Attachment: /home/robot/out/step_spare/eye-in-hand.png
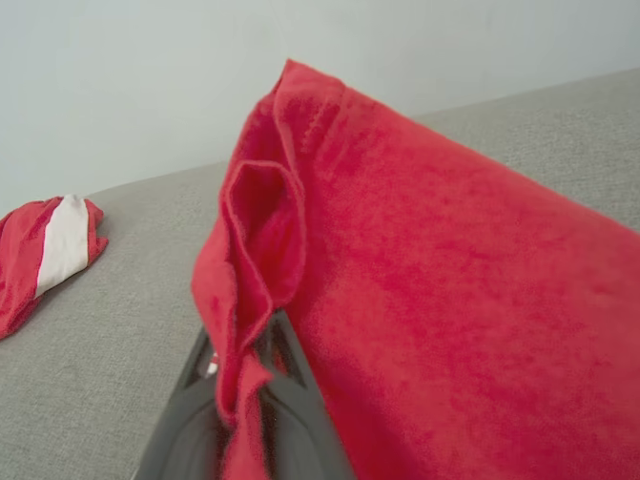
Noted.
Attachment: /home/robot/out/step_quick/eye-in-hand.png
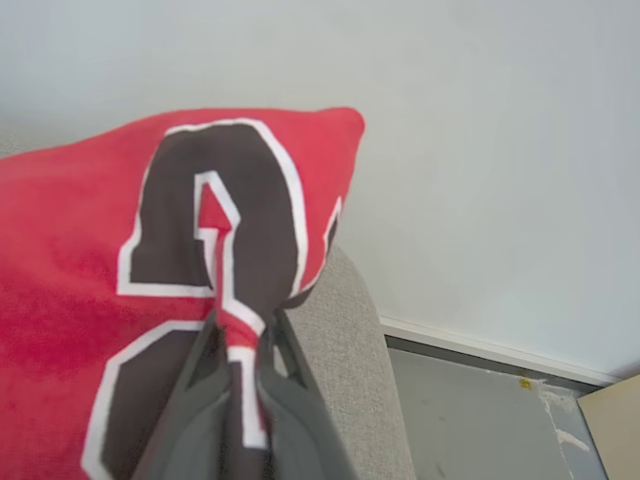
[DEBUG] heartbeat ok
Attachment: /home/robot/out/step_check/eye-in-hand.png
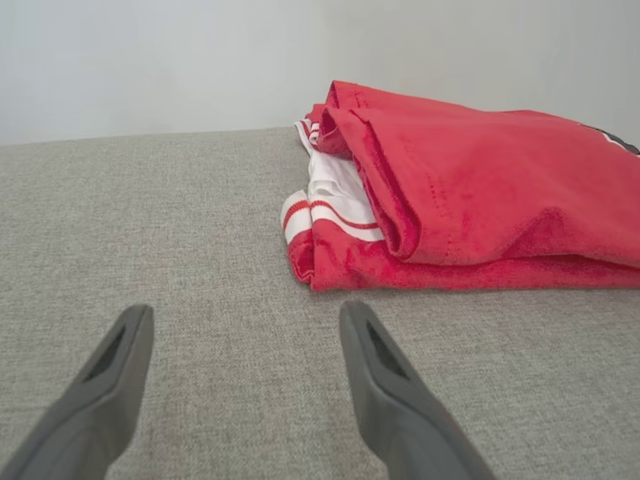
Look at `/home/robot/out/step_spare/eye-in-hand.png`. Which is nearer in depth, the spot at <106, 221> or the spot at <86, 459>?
The spot at <86, 459>.
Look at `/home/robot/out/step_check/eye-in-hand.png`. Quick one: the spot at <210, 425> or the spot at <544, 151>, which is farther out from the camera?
The spot at <544, 151>.
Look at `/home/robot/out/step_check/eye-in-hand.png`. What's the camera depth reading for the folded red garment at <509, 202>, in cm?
18.9 cm.
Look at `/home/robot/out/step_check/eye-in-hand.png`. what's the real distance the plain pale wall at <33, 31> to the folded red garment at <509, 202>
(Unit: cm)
46.0 cm.
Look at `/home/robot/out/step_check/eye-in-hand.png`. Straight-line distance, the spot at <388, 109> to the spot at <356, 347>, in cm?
21.1 cm.
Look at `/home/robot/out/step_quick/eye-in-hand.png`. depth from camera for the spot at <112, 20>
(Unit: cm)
33.6 cm.
